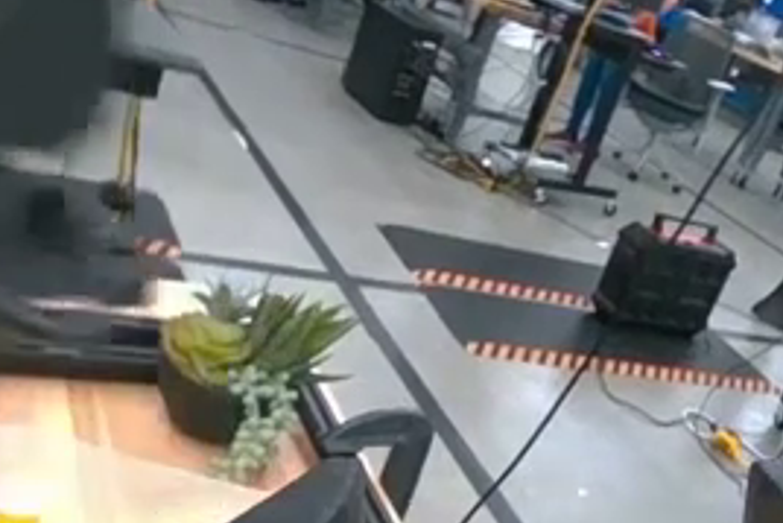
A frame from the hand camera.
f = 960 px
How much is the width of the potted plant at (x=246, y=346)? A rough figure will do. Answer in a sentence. It's about 4 inches across.
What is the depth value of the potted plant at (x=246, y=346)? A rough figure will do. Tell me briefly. Roughly 27 inches from the viewpoint.
